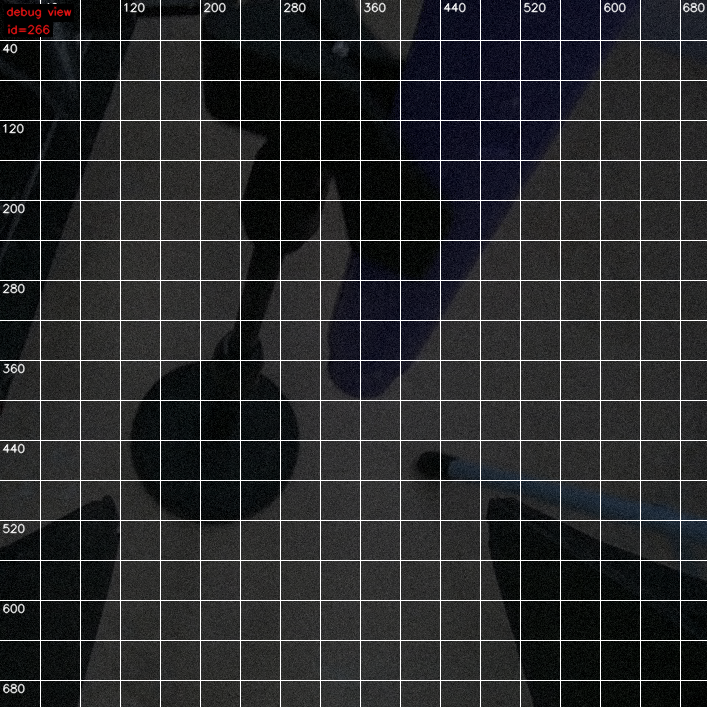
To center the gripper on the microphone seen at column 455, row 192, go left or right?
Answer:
Right.
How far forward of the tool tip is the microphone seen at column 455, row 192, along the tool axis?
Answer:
~3.6 centimeters.
